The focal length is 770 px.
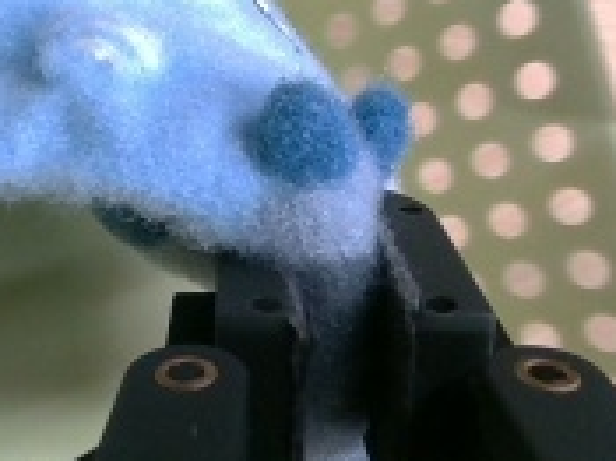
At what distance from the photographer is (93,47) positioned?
0.078m

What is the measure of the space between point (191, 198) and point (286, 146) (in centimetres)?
1.2

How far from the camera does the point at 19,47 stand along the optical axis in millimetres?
79

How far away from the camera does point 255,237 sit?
88 mm

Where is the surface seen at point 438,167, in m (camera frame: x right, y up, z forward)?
(0.033, 0.016, 0.198)

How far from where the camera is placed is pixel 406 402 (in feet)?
0.258

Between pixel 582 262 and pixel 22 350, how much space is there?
12.6cm

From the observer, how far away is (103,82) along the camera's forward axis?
78mm

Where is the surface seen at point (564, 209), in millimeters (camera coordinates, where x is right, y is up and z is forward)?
(59, 5, 181)

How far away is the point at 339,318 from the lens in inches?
3.59

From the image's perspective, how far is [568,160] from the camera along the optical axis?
0.179 metres

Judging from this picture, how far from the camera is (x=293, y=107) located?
8.7 centimetres

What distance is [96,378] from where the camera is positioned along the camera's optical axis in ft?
0.533

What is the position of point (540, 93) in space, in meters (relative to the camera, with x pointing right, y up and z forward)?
(0.053, 0.032, 0.180)

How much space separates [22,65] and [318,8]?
14.3 centimetres

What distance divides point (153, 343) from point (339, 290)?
0.094 m

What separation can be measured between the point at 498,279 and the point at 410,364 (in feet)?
0.401

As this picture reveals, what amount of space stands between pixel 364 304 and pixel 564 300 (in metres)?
0.108
